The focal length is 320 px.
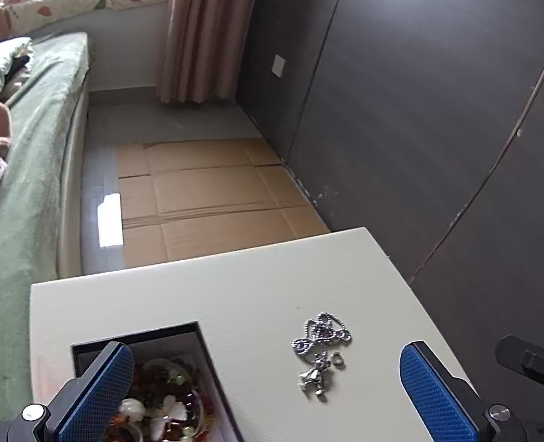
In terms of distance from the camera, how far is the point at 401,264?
0.812m

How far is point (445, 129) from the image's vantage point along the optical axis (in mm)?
643

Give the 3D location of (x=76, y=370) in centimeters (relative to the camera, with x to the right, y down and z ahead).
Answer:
(-13.7, 10.1, 17.4)

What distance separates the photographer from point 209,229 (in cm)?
98.4

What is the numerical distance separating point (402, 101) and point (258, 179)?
0.641 m

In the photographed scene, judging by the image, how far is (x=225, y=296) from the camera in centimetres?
31.7

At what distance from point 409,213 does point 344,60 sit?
0.527m

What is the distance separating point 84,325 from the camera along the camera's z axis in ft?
0.823

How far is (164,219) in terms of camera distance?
97.3cm

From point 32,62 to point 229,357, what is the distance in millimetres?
1093

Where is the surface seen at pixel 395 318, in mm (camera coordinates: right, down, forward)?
(145, 110, 339)

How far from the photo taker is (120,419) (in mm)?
173

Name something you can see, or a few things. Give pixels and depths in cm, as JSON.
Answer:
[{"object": "dark wardrobe wall", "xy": [444, 71], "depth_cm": 60.9}, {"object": "pendant", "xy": [315, 379], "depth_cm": 26.5}]

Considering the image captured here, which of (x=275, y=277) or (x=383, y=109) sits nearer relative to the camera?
(x=275, y=277)

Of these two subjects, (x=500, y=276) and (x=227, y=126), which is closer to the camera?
(x=500, y=276)

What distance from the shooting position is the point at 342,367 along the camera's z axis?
28.4cm

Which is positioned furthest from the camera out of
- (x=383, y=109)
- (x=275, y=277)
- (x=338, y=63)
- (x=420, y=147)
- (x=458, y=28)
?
(x=338, y=63)

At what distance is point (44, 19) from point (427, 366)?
5.690ft
